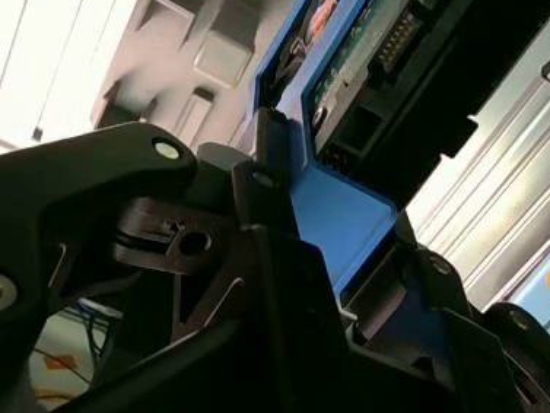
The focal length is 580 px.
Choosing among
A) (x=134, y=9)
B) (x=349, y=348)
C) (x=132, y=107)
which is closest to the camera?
(x=349, y=348)

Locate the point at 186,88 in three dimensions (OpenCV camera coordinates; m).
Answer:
(-0.074, -0.099, 0.484)

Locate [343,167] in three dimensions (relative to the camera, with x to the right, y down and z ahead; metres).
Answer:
(0.016, -0.009, 0.133)

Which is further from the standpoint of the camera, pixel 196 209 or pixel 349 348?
pixel 196 209

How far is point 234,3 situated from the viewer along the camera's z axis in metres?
0.448

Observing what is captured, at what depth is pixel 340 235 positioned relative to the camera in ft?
0.438

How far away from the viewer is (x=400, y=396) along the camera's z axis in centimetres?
8.7

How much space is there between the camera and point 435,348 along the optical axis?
10.2 centimetres

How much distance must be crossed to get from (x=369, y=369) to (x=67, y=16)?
45.9cm

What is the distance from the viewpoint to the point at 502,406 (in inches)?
3.45

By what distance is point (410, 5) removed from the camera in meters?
0.120

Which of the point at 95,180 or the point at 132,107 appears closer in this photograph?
the point at 95,180

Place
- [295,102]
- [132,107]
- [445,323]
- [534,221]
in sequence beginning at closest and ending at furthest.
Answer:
[445,323] < [295,102] < [132,107] < [534,221]

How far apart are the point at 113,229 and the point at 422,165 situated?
0.228 feet

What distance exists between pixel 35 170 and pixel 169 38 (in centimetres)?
39.7

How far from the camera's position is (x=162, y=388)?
0.232 feet

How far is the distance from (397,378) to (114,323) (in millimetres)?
1385

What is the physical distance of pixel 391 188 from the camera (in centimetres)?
13.4

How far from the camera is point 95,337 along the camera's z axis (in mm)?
1506

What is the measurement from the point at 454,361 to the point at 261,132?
7.7 cm

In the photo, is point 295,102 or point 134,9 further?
point 134,9

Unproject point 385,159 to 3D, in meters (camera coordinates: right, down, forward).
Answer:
(0.025, -0.011, 0.131)
